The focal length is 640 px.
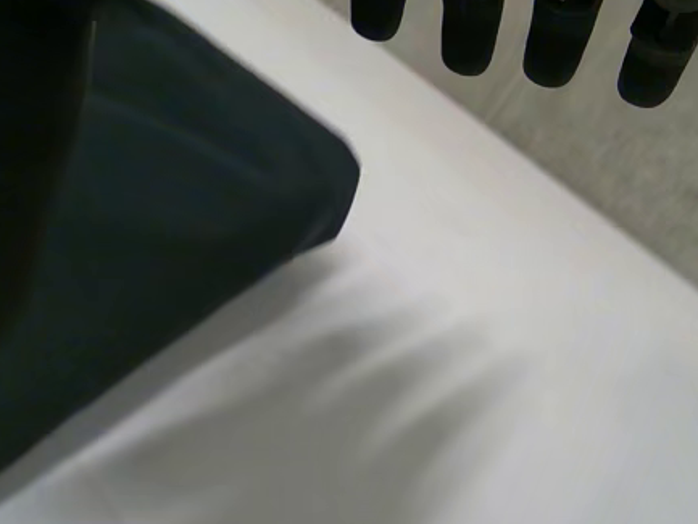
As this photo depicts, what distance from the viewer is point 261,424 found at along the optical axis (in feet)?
0.689

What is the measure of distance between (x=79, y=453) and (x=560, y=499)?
0.181m

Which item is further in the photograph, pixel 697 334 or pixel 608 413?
pixel 697 334

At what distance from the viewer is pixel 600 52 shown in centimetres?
58.6

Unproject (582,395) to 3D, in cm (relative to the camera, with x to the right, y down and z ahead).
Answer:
(11.8, 6.8, 31.8)

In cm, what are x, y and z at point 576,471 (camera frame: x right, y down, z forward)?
(9.8, 9.0, 26.7)

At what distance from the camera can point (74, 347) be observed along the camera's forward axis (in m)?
0.187

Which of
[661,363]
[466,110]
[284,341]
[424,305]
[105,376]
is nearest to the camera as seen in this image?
[105,376]

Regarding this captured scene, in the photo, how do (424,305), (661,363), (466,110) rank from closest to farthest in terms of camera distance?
1. (424,305)
2. (661,363)
3. (466,110)

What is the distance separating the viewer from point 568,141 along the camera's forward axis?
2.019ft

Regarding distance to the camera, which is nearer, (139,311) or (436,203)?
(139,311)

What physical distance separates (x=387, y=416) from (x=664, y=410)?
19.6cm

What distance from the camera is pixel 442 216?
411 mm

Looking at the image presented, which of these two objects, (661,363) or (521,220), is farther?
(521,220)

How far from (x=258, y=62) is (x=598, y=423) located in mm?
339

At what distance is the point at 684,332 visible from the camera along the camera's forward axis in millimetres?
462

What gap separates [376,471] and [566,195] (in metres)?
0.455

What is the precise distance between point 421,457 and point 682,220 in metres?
0.445

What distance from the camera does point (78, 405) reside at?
18.5cm

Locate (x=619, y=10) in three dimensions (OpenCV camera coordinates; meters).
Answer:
(0.239, -0.221, 0.569)

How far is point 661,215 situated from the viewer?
22.67 inches

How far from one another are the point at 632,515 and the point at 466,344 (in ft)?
0.336

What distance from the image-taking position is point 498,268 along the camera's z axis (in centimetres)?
39.0
